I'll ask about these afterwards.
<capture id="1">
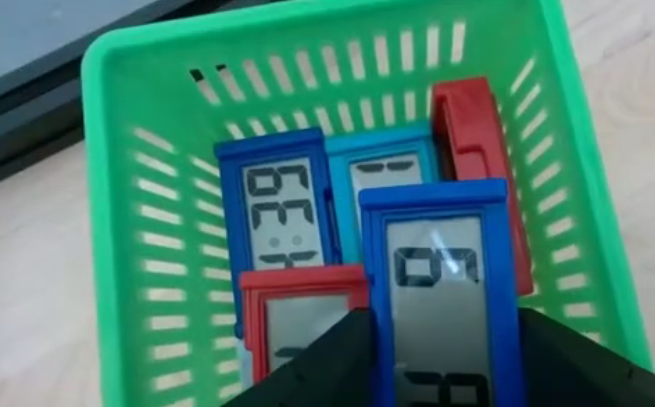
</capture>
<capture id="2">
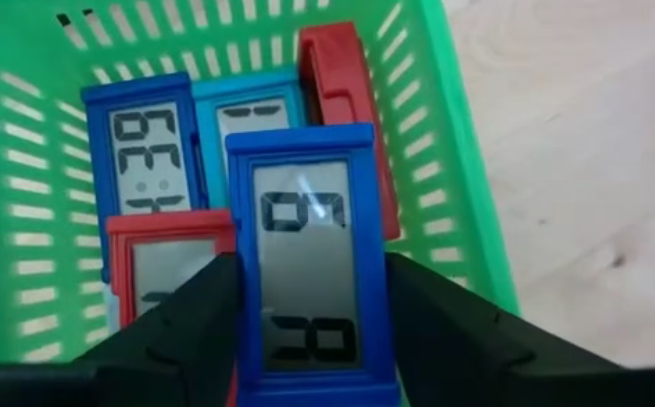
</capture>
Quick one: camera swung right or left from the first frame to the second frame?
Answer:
Right.
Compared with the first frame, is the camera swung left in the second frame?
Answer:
No.
